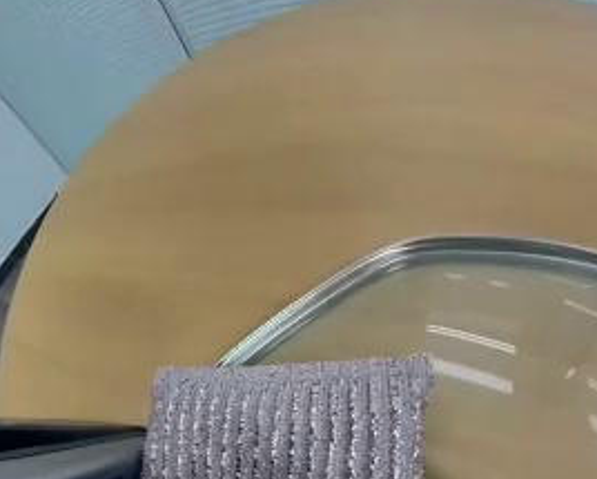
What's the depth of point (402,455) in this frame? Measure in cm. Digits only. 9.2
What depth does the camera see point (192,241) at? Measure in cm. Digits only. 22.3
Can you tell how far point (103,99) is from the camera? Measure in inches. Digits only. 43.7
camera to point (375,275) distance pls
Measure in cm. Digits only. 17.4
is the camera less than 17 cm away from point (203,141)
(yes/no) no
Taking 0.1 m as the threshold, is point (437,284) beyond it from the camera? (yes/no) yes
